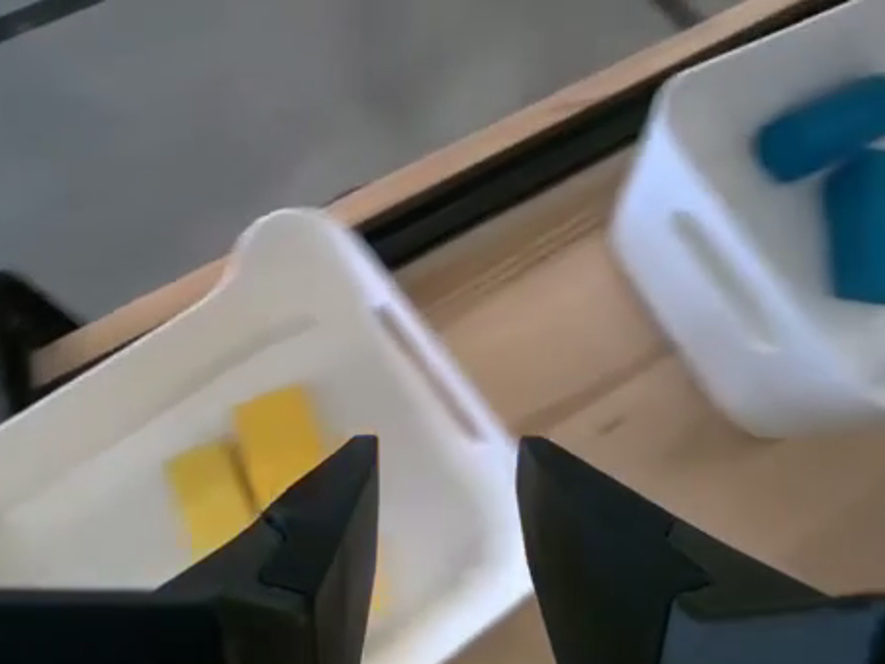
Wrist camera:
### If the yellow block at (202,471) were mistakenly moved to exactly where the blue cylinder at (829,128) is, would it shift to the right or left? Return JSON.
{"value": "right"}

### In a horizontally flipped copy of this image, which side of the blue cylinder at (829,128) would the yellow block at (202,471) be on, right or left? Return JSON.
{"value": "right"}

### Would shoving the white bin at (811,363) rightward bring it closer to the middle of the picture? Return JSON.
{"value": "no"}

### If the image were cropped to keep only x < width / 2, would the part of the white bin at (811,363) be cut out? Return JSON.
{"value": "yes"}

